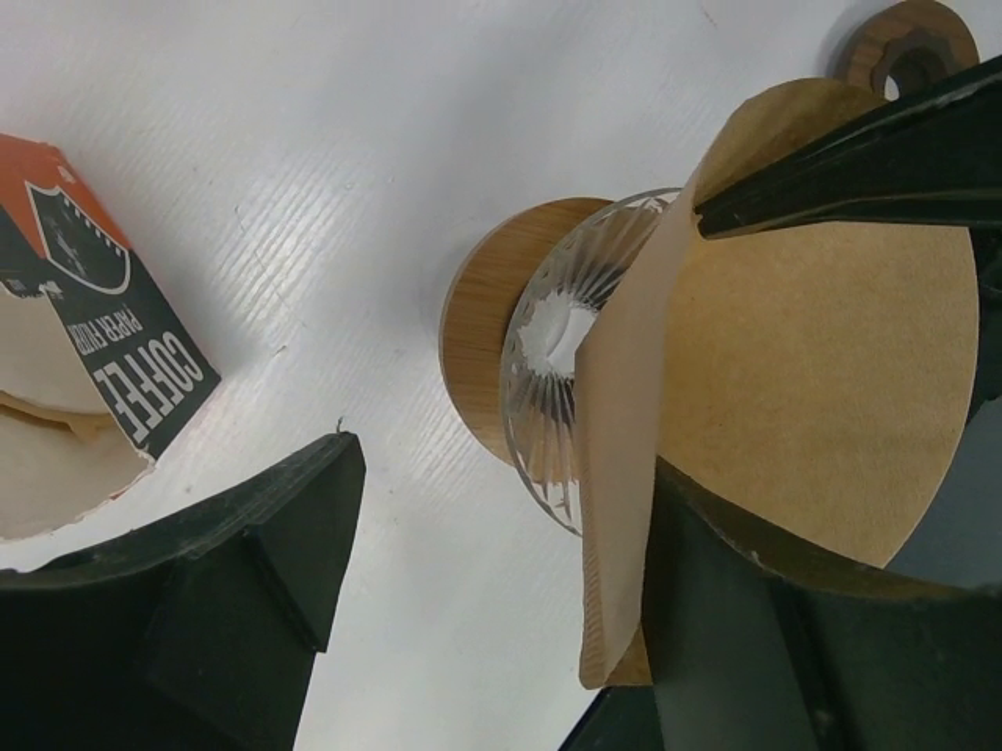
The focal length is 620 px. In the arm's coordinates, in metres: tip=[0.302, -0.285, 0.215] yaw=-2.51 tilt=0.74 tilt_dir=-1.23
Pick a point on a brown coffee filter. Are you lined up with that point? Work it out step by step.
Brown coffee filter: pixel (791, 363)
Spot straight below the gripper: (450, 396)
Error right in the image ≈ 0.069 m
Error up in the image ≈ 0.021 m
Image right, in the arm's axes = (cos(yaw), sin(yaw)) = (cos(-2.51), sin(-2.51)) = (-0.807, -0.590)
Image up, in the arm's axes = (-sin(yaw), cos(yaw)) = (0.590, -0.807)
Move = error right · image right + error up · image up = 0.069 · (-0.807, -0.590) + 0.021 · (0.590, -0.807) = (-0.043, -0.058) m
New position = tip + move = (0.302, -0.285) + (-0.043, -0.058) = (0.259, -0.343) m
Length of the move = √((-0.043)² + (-0.058)²) = 0.072 m
Lined up (within 0.02 m)? 0.072 ≥ 0.02, so no
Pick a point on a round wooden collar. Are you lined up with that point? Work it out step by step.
Round wooden collar: pixel (489, 285)
Spot straight below the gripper: (450, 396)
Error right in the image ≈ 0.013 m
Error up in the image ≈ 0.036 m
Image right, in the arm's axes = (cos(yaw), sin(yaw)) = (cos(-2.51), sin(-2.51)) = (-0.807, -0.590)
Image up, in the arm's axes = (-sin(yaw), cos(yaw)) = (0.590, -0.807)
Move = error right · image right + error up · image up = 0.013 · (-0.807, -0.590) + 0.036 · (0.590, -0.807) = (0.011, -0.037) m
New position = tip + move = (0.302, -0.285) + (0.011, -0.037) = (0.313, -0.322) m
Length of the move = √(0.011² + (-0.037)²) = 0.039 m
Lined up (within 0.02 m)? 0.039 ≥ 0.02, so no
